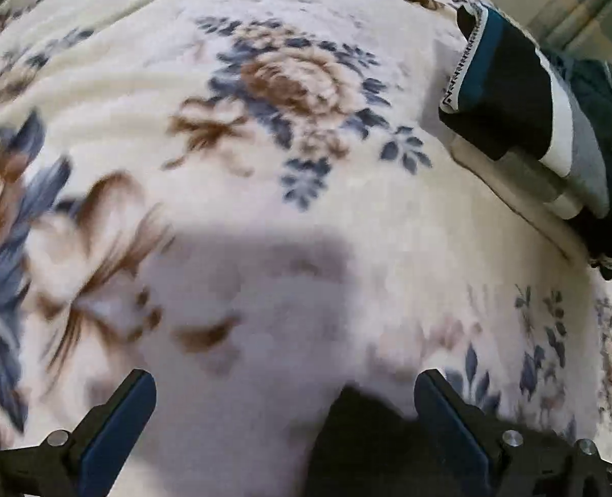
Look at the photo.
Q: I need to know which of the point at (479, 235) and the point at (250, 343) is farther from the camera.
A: the point at (479, 235)
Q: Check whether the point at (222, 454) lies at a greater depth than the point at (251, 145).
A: no
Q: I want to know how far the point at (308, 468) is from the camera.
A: 5.3 inches
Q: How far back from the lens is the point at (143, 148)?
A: 6.6 inches
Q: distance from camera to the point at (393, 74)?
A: 10.8 inches
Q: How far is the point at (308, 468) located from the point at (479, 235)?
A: 8.4 inches
